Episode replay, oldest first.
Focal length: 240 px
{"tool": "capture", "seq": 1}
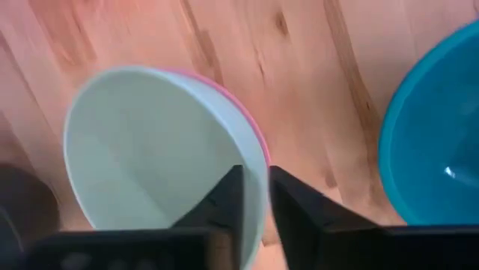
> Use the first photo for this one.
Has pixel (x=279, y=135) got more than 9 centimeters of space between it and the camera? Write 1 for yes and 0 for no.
1
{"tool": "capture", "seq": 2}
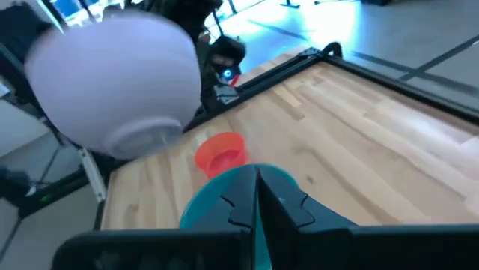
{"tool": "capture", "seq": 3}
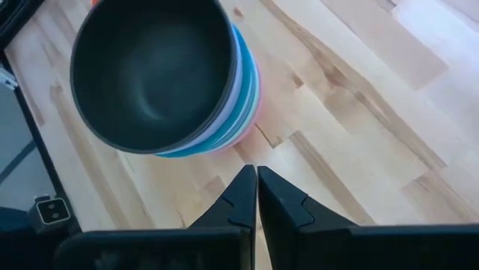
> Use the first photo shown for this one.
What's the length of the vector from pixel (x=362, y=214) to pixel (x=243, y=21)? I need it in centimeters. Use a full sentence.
Measured point to point, pixel (x=362, y=214) and pixel (x=243, y=21) are 20 centimeters apart.
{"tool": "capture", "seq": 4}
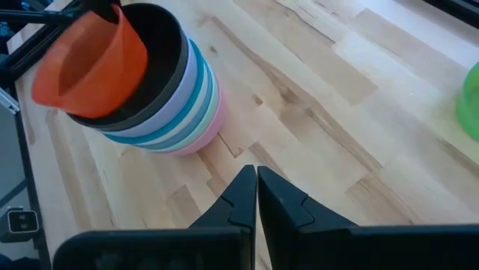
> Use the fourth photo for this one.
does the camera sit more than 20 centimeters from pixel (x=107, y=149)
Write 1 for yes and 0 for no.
1
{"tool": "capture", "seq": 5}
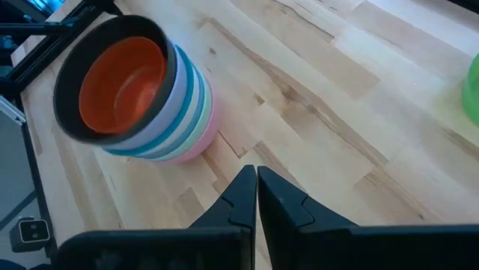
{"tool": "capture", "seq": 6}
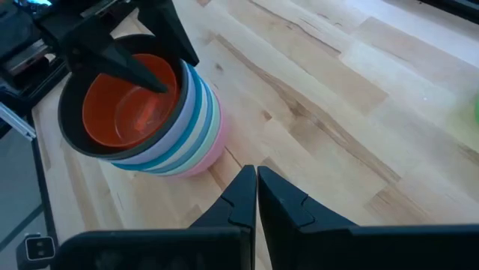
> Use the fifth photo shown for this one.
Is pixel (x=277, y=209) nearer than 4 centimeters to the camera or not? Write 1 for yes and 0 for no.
0
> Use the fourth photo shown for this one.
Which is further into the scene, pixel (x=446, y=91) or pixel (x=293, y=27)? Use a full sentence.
Ranking pixel (x=446, y=91) and pixel (x=293, y=27) by depth, the farther comes out as pixel (x=293, y=27).
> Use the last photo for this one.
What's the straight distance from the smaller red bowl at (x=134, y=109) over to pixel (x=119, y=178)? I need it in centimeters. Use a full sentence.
The distance separating the smaller red bowl at (x=134, y=109) and pixel (x=119, y=178) is roughly 20 centimeters.
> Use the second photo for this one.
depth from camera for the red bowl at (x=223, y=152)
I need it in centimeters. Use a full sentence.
From the lens, the red bowl at (x=223, y=152) is about 59 centimeters away.
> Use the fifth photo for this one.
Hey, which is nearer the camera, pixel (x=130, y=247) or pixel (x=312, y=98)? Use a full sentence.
Between pixel (x=130, y=247) and pixel (x=312, y=98), the one more in the foreground is pixel (x=130, y=247).
